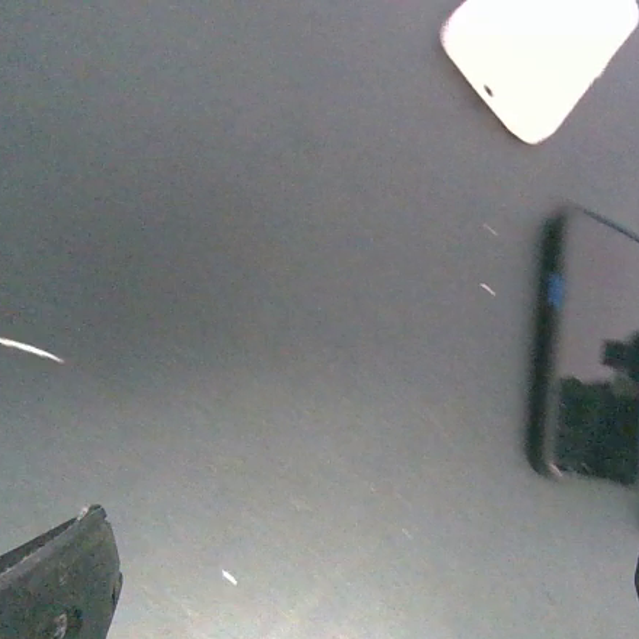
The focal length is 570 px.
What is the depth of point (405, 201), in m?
0.270
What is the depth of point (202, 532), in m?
0.205
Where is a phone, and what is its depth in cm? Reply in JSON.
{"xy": [591, 392], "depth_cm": 29.8}
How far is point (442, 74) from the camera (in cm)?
29.4
